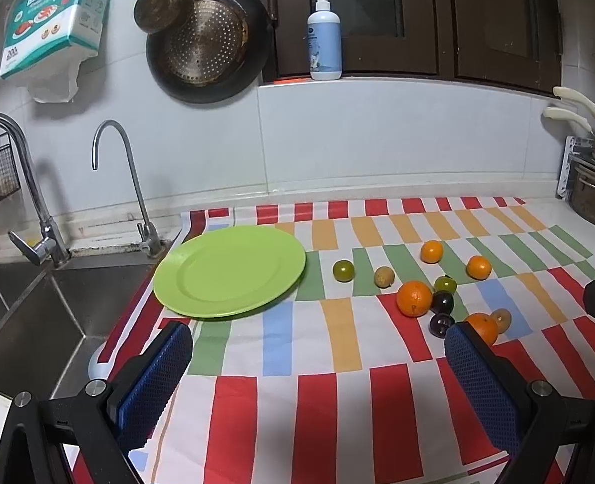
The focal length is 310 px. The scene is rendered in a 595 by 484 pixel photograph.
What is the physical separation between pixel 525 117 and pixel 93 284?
1000 mm

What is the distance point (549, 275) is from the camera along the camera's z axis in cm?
33.8

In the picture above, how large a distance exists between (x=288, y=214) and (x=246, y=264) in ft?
0.561

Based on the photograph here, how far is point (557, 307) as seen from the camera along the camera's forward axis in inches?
11.05

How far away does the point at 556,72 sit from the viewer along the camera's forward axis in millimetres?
488

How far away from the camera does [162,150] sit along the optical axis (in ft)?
1.771

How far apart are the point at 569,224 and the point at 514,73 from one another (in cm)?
37.6

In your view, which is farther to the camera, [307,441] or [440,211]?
[440,211]

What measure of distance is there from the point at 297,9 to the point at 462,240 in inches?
20.73

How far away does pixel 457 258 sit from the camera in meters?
0.411

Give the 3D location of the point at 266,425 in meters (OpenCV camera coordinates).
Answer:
(-0.028, 0.156, 0.227)

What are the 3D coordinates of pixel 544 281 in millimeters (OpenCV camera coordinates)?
(349, 60, 329)

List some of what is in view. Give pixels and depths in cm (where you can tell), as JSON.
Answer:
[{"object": "green plate", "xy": [230, 271], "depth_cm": 42.9}, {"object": "striped cloth", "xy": [322, 396], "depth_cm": 24.9}, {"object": "steel sink", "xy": [23, 316]}]

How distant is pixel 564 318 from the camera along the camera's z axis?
26.3cm

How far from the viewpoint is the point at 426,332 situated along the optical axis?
0.298 meters

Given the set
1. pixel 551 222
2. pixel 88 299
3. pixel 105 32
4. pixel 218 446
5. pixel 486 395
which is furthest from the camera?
pixel 88 299

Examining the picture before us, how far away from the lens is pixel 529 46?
18.56 inches

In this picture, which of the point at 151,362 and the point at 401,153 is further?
the point at 401,153
